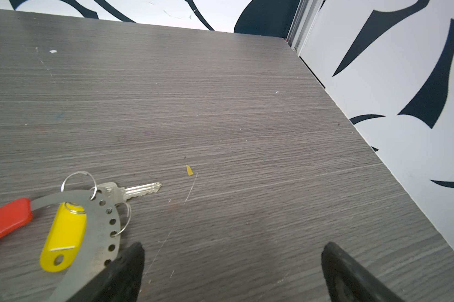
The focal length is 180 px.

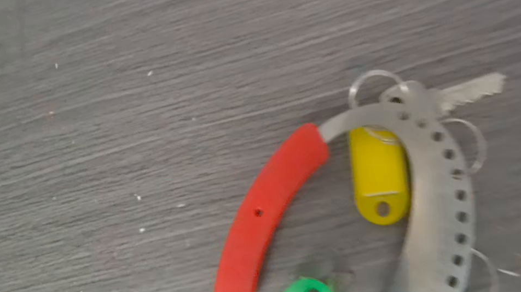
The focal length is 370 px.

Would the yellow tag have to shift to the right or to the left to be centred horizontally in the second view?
left
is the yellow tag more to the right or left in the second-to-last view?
left
